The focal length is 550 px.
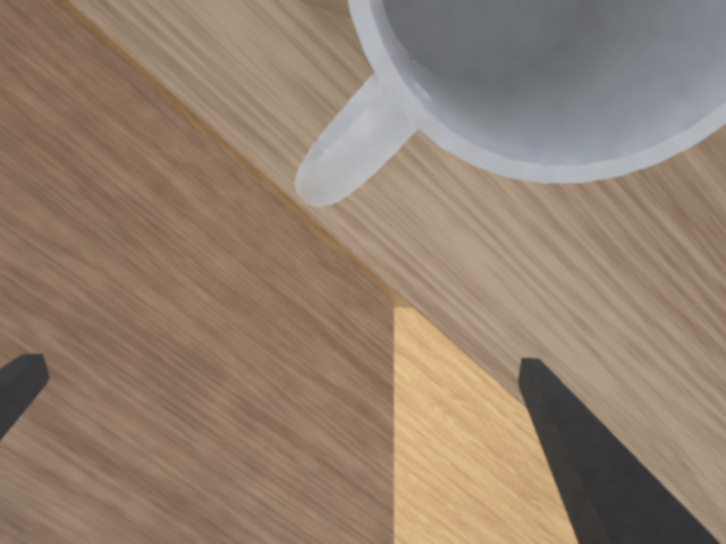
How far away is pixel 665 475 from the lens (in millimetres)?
262

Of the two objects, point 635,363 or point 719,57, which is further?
point 635,363

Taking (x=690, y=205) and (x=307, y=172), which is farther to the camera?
(x=690, y=205)

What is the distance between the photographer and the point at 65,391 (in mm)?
483

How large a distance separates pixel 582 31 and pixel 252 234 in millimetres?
814

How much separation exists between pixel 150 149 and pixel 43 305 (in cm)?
41.5

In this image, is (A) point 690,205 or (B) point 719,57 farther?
(A) point 690,205

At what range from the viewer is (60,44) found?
2.910 ft

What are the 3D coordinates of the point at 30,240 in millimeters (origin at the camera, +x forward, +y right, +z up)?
(568, -343, 32)

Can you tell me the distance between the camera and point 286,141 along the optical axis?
0.200 metres

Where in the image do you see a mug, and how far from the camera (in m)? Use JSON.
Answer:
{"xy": [551, 83], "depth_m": 0.147}

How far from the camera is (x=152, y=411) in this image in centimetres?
53.6

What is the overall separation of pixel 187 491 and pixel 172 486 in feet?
0.050

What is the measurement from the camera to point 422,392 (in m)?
1.310

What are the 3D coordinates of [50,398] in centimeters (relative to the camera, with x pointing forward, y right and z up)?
(46.9, -26.5, -10.8)

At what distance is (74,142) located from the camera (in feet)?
2.421

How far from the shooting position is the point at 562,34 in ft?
0.572

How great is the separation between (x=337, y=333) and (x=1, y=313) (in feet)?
1.686
